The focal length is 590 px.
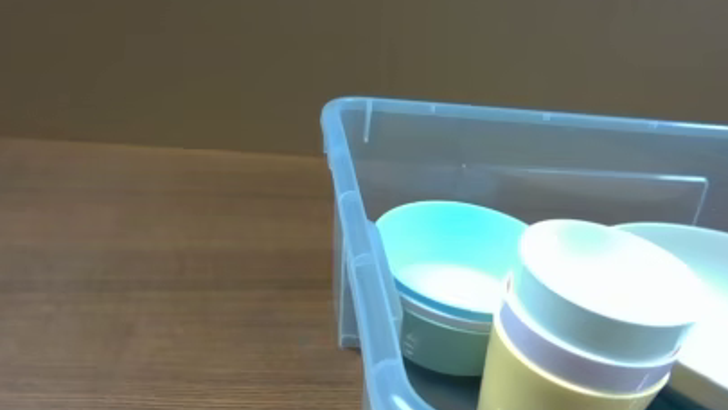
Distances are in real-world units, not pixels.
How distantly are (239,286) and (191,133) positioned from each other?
25.4 centimetres

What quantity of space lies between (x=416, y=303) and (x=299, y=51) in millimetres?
346

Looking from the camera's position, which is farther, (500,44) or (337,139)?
(500,44)

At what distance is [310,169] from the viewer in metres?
0.598

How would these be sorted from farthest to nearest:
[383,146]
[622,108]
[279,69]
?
[622,108], [279,69], [383,146]

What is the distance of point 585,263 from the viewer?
244 mm

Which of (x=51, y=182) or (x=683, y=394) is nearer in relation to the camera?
(x=683, y=394)

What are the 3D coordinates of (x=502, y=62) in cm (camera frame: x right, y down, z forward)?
(14.0, -14.4, 60.4)

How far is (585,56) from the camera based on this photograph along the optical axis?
60.8 centimetres

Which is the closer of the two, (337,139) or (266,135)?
(337,139)

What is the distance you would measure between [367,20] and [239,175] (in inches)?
7.59

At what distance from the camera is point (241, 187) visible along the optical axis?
54.9cm

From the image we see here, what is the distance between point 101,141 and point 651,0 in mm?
569

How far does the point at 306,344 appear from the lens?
0.367 meters

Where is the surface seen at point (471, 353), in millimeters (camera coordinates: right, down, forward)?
(60, 83, 321)

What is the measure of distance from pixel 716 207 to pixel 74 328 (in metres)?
0.459

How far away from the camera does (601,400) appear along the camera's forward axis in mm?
223

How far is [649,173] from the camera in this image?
420 mm

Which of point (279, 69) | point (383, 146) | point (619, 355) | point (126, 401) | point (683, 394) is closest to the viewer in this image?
point (619, 355)

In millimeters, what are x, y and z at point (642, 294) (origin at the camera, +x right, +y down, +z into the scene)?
(111, 36, 231)

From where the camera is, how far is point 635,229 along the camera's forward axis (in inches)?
15.77

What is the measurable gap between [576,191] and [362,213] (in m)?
0.238

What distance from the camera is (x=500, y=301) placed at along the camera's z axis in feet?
0.834
